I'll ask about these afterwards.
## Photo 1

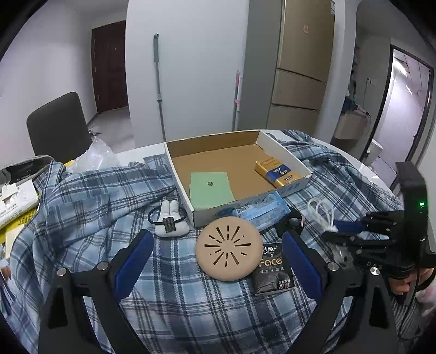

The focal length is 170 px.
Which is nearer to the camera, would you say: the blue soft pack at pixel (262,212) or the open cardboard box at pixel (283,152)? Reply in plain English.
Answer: Of the blue soft pack at pixel (262,212) and the open cardboard box at pixel (283,152), nearest the camera position is the blue soft pack.
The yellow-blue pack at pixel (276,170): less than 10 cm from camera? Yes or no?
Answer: No
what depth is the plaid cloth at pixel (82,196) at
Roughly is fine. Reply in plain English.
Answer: The camera is separated from the plaid cloth at pixel (82,196) by 18 cm.
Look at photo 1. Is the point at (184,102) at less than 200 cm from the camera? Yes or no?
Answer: Yes
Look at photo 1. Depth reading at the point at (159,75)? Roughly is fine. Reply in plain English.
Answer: The distance between the lens and the point at (159,75) is 101 cm.
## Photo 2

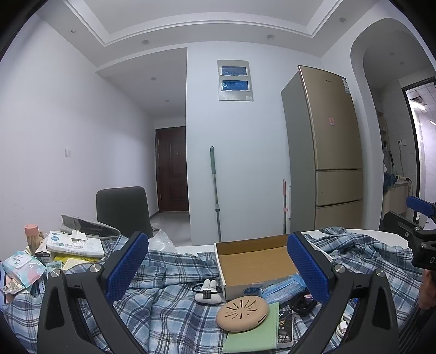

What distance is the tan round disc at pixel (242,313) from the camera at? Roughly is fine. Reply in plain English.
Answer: From the lens, the tan round disc at pixel (242,313) is about 19 cm away.
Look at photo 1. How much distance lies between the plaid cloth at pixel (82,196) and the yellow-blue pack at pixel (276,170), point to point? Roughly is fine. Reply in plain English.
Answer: The distance from the plaid cloth at pixel (82,196) to the yellow-blue pack at pixel (276,170) is 34 cm.
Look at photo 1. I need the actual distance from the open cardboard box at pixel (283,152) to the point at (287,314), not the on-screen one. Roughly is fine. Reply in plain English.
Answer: As the crow flies, the open cardboard box at pixel (283,152) to the point at (287,314) is 31 cm.
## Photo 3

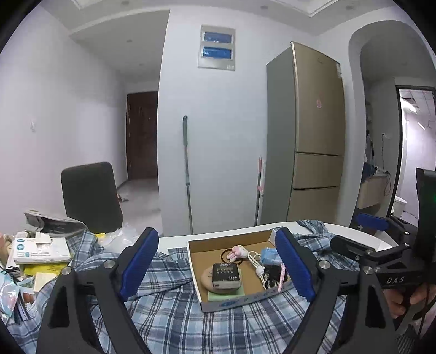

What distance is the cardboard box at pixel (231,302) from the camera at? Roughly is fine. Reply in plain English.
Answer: The camera sees the cardboard box at pixel (231,302) at a depth of 23 cm.
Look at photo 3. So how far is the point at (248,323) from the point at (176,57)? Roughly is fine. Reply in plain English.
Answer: Straight-line distance, the point at (248,323) to the point at (176,57): 165 cm.
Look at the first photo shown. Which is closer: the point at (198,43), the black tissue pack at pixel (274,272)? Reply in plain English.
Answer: Between the point at (198,43) and the black tissue pack at pixel (274,272), the one that comes first in depth is the black tissue pack at pixel (274,272).
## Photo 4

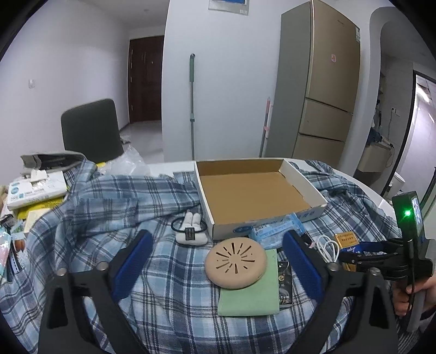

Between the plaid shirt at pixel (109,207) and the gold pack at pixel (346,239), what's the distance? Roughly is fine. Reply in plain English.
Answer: The vector from the plaid shirt at pixel (109,207) to the gold pack at pixel (346,239) has a length of 42 cm.
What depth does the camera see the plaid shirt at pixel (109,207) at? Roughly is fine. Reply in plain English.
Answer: From the lens, the plaid shirt at pixel (109,207) is about 23 cm away.
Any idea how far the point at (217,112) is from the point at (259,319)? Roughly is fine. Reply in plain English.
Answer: Going straight from the point at (217,112) to the point at (259,319) covers 138 cm.
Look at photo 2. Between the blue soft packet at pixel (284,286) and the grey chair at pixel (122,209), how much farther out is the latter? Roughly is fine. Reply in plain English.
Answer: Seen from the camera, the grey chair at pixel (122,209) lies further off than the blue soft packet at pixel (284,286) by about 70 cm.
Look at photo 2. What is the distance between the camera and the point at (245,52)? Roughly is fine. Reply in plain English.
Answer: The point at (245,52) sits 140 cm from the camera.
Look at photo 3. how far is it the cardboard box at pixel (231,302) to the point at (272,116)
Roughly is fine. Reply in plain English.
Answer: Measured point to point, the cardboard box at pixel (231,302) and the point at (272,116) are 138 cm apart.
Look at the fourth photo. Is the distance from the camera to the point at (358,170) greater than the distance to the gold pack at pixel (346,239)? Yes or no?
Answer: Yes
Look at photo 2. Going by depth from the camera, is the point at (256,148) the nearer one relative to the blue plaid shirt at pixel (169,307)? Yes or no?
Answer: No
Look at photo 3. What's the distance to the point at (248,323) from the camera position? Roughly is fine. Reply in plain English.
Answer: The point at (248,323) appears at a camera distance of 20 cm.
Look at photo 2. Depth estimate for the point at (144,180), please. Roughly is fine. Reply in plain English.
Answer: Along the camera's viewing axis, the point at (144,180) is 338 cm out.
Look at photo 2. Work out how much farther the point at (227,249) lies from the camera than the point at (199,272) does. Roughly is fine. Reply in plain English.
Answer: The depth of the point at (227,249) minus the depth of the point at (199,272) comes out to 9 cm.
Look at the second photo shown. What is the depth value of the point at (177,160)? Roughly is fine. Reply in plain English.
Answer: The picture puts the point at (177,160) at a depth of 406 cm.
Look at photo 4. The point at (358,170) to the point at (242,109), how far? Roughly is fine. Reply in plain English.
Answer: Measured in 3D, the distance from the point at (358,170) to the point at (242,109) is 146 cm.
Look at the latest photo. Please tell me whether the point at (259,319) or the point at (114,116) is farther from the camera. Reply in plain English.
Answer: For the point at (259,319) versus the point at (114,116), the deeper object is the point at (114,116).
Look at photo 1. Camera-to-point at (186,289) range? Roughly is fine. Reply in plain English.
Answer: In camera coordinates, the point at (186,289) has a depth of 16 cm.
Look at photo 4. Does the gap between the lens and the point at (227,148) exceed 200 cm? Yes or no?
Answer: No
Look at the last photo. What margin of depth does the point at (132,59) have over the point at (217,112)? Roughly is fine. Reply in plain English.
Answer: The front-to-back separation from the point at (217,112) back to the point at (132,59) is 134 cm.
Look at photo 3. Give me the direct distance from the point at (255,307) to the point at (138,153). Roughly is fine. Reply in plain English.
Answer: Going straight from the point at (255,307) to the point at (138,153) covers 408 cm.
